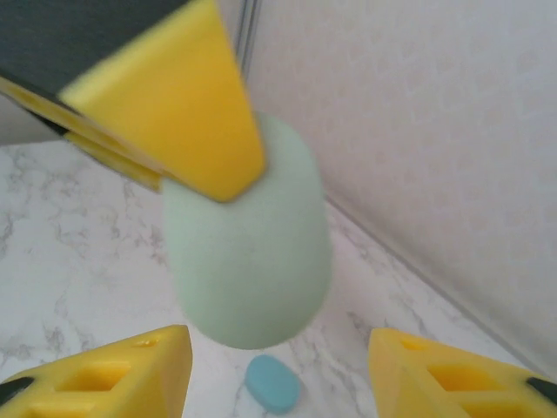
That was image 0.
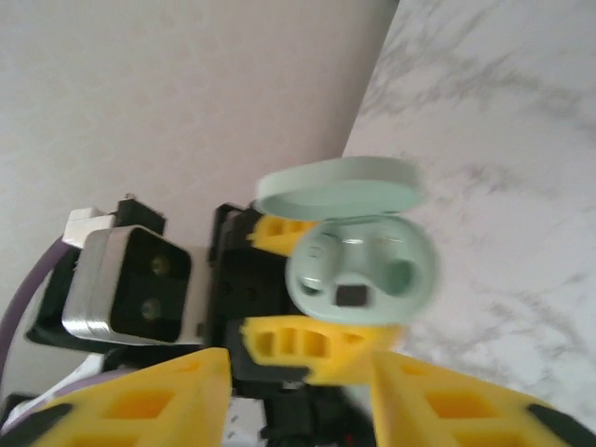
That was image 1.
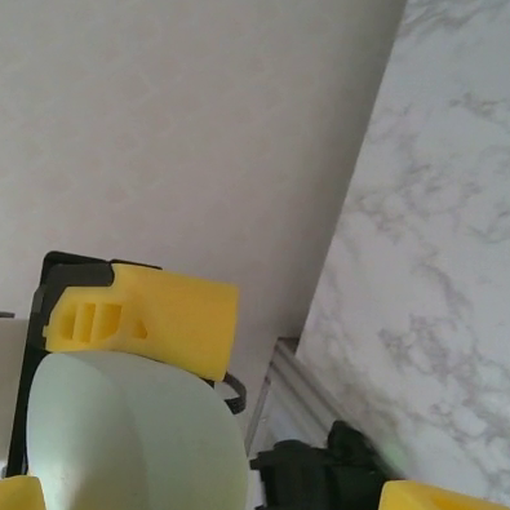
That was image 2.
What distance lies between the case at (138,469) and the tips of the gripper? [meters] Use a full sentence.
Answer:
The case at (138,469) lies roughly 0.017 m from the fingertips.
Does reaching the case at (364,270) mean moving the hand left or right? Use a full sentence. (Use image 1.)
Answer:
With respect to the fingers, the case at (364,270) is located on the right.
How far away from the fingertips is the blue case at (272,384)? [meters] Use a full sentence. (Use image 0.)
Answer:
The Euclidean distance from the gripper fingertips to the blue case at (272,384) is 0.287 m.
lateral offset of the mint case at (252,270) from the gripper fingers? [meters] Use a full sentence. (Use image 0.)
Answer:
The off-center distance of the mint case at (252,270) from the gripper centerline is 0.006 m to the left.
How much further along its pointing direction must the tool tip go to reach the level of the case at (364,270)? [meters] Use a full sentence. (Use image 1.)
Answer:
Looking down the gripper's axis, the fingertips are behind the case at (364,270) by 0.044 m.
